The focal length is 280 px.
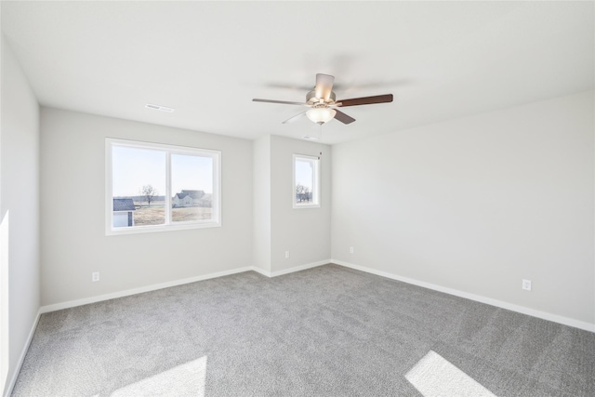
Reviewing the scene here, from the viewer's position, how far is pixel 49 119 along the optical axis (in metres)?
3.31

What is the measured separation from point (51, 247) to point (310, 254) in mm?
3850

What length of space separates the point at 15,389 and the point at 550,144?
17.6 ft

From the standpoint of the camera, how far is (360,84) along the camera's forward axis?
263 centimetres

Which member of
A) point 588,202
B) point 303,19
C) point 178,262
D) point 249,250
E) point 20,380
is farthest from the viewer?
point 249,250

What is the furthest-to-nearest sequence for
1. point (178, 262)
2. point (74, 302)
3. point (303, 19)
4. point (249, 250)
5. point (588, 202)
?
point (249, 250)
point (178, 262)
point (74, 302)
point (588, 202)
point (303, 19)

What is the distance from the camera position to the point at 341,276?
4.74 m

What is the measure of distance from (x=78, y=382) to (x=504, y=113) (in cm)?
501

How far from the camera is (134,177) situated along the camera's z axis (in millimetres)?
3986

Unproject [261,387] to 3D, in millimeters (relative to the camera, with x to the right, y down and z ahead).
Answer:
(-260, 1372, 2004)

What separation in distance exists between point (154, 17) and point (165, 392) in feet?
8.20

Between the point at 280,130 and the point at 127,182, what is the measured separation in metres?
2.38

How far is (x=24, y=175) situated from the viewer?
2.48 metres

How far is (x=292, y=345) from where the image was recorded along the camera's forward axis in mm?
2566

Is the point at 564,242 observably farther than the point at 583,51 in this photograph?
Yes

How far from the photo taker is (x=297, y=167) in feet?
17.5

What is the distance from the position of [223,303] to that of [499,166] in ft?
12.8

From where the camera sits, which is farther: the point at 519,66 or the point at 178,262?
the point at 178,262

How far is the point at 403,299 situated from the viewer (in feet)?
12.1

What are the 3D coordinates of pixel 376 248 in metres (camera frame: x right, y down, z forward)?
(1.41, 0.89, 4.88)

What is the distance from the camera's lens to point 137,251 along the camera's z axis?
394 centimetres

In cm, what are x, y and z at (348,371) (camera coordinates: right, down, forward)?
(40, 137, 218)
